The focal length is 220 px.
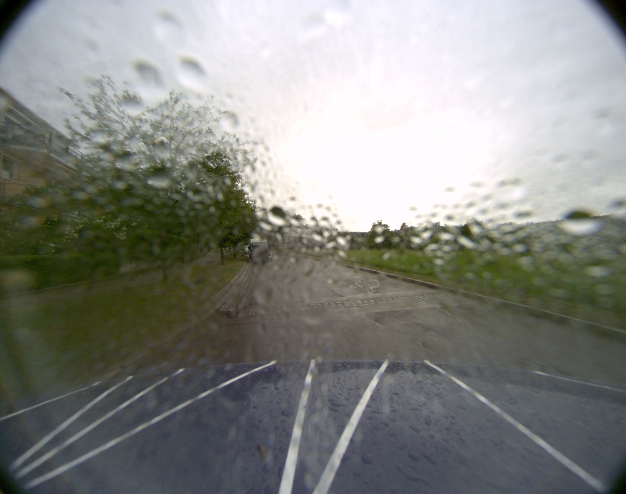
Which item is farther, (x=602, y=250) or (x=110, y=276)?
(x=602, y=250)

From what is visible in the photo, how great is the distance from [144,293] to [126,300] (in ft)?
2.75

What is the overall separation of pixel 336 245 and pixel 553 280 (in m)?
39.5

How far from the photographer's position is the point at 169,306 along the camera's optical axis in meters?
5.34

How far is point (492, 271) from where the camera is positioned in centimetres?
881

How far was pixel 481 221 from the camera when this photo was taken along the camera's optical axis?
48.5 meters

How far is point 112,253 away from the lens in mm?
10175

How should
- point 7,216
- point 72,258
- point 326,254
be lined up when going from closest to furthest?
1. point 72,258
2. point 7,216
3. point 326,254

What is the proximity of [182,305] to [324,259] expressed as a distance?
1576cm

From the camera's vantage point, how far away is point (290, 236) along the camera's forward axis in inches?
1574

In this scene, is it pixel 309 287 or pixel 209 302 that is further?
pixel 309 287

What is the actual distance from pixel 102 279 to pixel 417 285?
1324cm

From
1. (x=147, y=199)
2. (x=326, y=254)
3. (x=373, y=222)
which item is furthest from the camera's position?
(x=373, y=222)

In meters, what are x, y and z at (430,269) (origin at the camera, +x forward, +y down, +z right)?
(9.47, 0.85, 5.03)

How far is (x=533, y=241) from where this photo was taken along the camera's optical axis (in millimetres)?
45432

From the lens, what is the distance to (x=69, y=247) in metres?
8.87

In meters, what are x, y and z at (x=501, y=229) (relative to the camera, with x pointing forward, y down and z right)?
(51.13, -4.50, 43.49)

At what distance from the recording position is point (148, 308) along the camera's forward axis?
5.10 m

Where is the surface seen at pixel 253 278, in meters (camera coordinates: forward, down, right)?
(11.33, 1.50, -3.13)

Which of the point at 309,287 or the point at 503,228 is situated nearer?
the point at 309,287

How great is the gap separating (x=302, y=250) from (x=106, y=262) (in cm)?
2633

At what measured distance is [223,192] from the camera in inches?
239

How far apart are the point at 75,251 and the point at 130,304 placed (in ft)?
21.3
